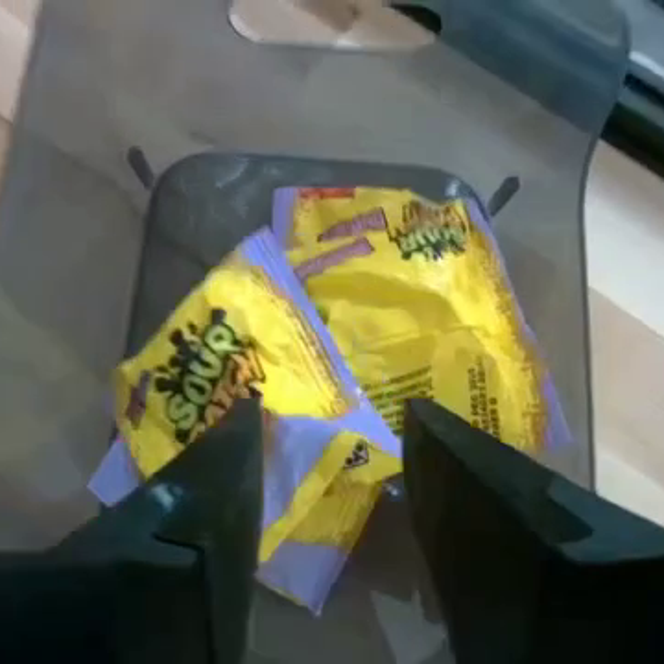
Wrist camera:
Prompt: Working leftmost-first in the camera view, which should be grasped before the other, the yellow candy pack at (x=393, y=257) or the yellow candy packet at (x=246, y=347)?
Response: The yellow candy packet.

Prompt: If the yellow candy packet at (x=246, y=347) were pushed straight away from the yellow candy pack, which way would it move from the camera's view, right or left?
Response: Left.

